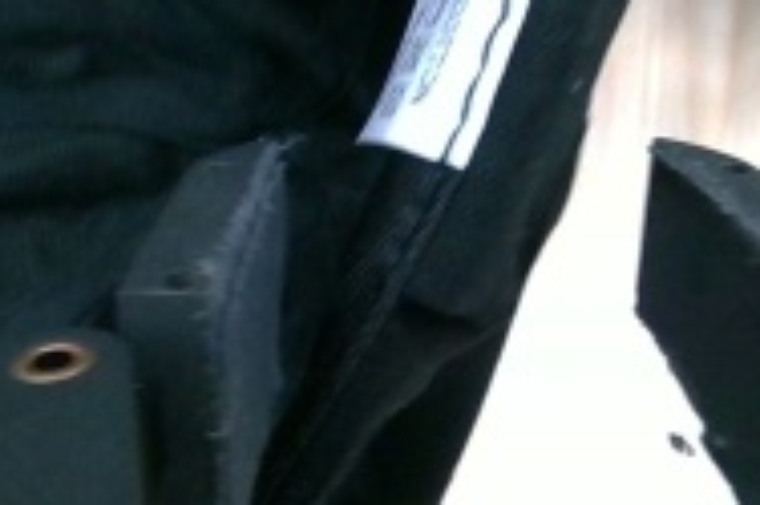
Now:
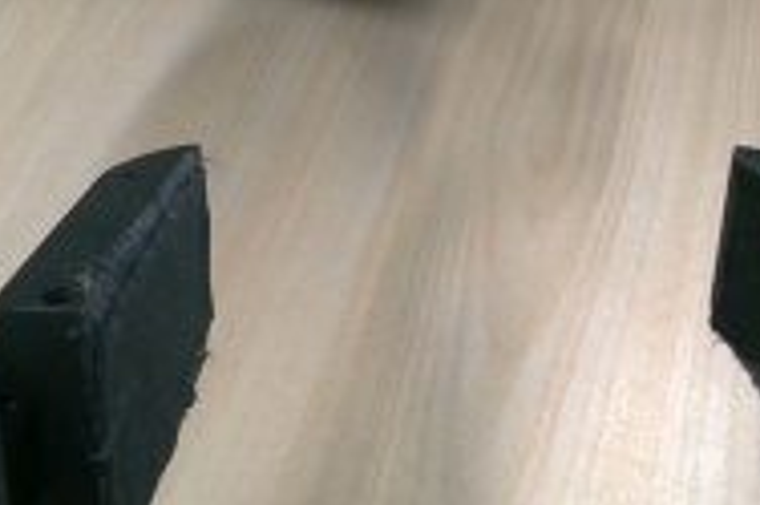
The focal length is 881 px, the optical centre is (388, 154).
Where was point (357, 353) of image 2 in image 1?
out of view
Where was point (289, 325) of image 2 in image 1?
out of view
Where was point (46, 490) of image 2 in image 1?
on the gripper
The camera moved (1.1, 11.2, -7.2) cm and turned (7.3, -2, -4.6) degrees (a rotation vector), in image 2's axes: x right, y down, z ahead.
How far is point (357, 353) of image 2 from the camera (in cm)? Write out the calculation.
Match in image 1: out of view, so can't triangulate
Depth by eye ≈ 18.6 cm
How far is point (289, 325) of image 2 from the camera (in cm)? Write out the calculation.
Match in image 1: out of view, so can't triangulate
Depth by eye ≈ 18.8 cm
